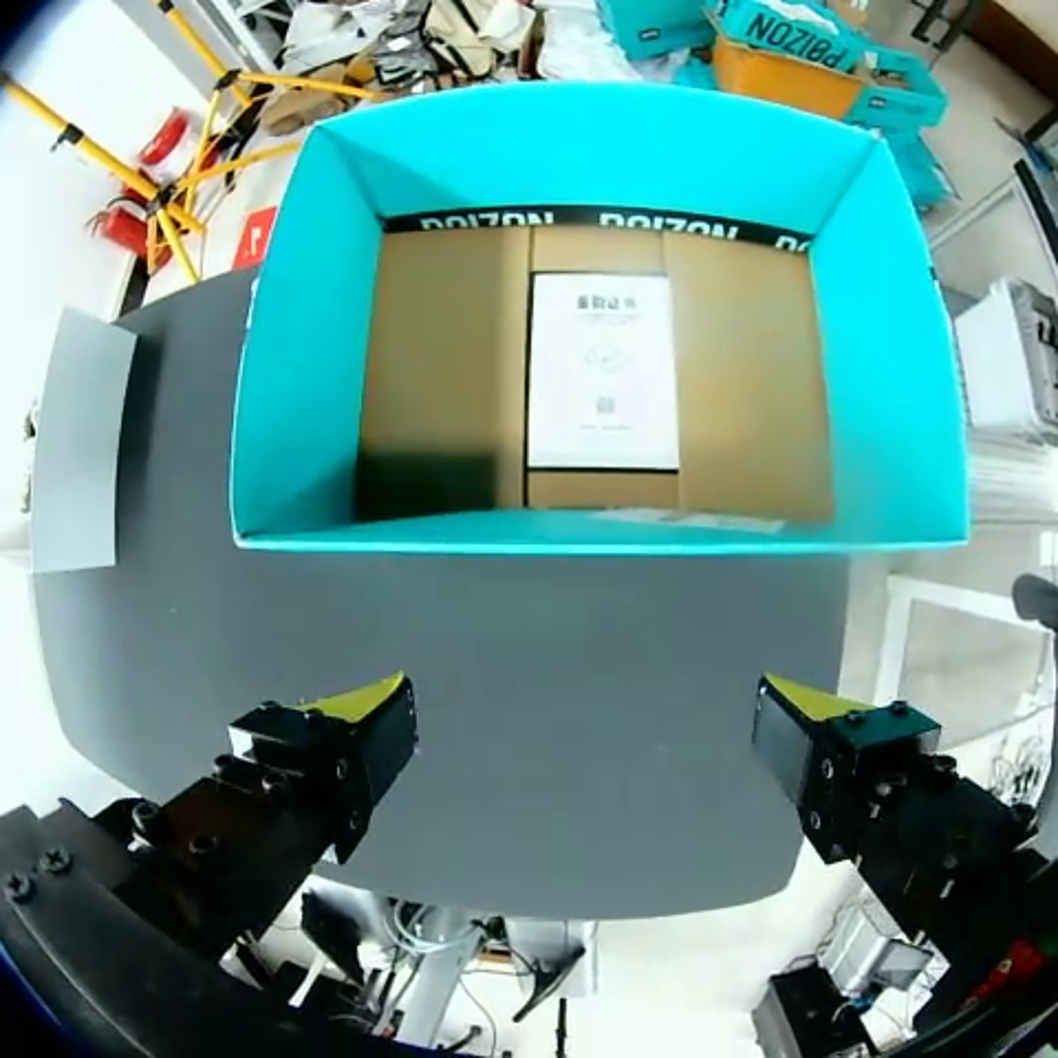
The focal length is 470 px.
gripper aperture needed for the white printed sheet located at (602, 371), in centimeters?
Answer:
around 11.4 cm
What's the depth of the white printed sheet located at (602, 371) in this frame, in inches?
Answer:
around 13.7 in
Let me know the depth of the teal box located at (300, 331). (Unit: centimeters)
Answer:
around 23.9 cm
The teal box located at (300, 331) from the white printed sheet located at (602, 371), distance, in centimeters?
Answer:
around 22.4 cm
